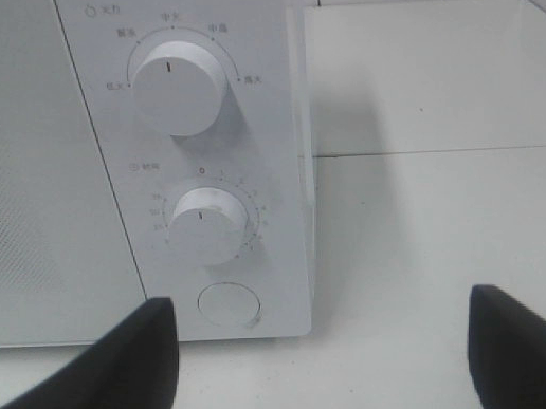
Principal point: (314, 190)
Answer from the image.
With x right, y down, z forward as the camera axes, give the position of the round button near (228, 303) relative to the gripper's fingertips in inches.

(-2.2, 1.1, 7.6)

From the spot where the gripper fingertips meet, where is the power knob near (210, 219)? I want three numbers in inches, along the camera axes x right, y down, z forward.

(-2.2, -0.9, 5.5)

